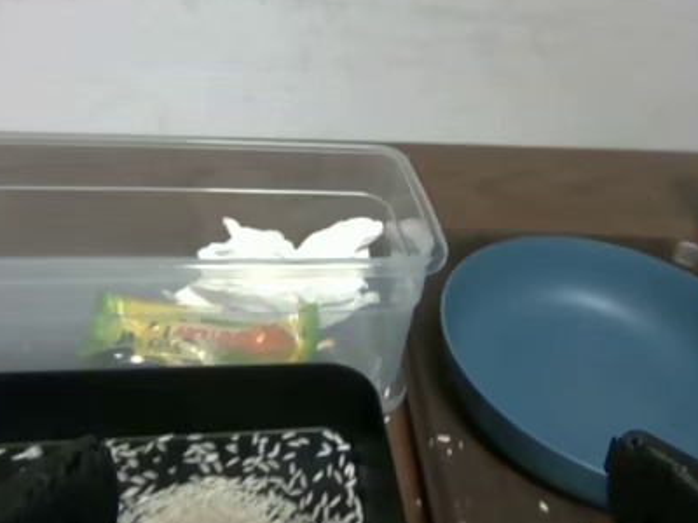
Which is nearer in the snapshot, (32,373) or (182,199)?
(32,373)

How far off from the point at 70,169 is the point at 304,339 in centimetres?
18.7

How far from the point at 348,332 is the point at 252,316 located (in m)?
0.048

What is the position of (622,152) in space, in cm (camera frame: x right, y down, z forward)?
(32.2, -12.8, 66.1)

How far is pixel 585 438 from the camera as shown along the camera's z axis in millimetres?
309

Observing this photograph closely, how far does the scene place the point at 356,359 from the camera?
0.974 ft

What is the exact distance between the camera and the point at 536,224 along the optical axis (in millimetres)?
506

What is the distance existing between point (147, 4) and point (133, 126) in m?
0.120

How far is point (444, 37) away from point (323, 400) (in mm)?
421

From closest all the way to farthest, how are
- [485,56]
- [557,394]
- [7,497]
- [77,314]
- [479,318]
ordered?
1. [7,497]
2. [77,314]
3. [557,394]
4. [479,318]
5. [485,56]

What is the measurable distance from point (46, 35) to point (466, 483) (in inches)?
20.60

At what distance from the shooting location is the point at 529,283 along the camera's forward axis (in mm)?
389

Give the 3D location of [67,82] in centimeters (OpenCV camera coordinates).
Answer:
(-27.2, -17.2, 54.8)

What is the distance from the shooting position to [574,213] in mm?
530

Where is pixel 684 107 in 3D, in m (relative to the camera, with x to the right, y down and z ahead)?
(0.389, -0.179, 0.647)

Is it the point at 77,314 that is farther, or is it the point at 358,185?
the point at 358,185

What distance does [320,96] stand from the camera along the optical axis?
0.588 metres

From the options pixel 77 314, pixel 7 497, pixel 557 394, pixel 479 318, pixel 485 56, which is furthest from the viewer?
pixel 485 56

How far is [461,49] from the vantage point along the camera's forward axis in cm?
57.9

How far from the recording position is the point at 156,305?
0.851 feet

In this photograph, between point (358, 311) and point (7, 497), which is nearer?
point (7, 497)

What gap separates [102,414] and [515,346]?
0.244 meters

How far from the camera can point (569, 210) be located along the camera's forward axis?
1.748 ft
